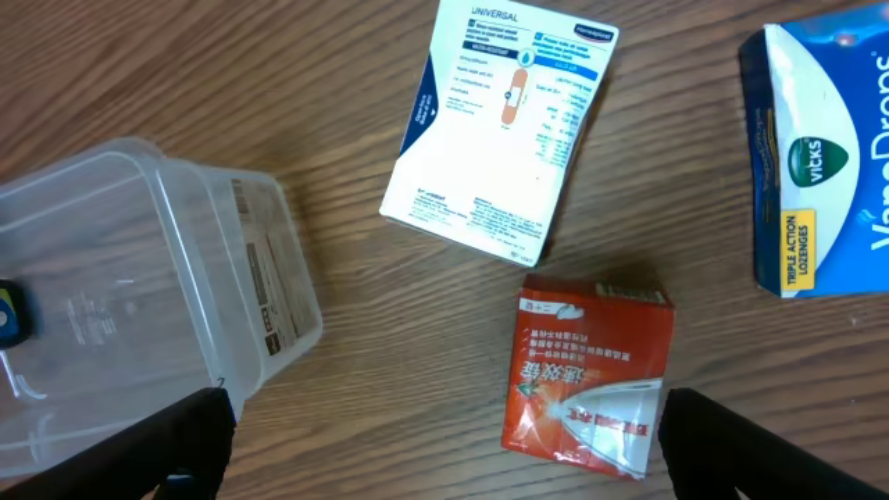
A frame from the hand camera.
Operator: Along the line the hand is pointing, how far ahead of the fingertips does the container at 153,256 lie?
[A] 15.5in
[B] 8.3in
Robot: B
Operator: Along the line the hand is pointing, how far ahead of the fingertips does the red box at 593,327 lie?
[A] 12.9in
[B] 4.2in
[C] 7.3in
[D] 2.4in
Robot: B
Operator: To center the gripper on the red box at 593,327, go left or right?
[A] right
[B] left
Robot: A
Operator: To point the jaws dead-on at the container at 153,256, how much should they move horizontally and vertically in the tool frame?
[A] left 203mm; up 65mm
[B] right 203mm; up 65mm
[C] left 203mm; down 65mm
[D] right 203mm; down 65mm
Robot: C
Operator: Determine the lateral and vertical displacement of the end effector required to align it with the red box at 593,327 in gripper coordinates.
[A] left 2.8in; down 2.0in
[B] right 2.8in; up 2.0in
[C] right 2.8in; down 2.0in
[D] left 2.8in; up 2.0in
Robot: C
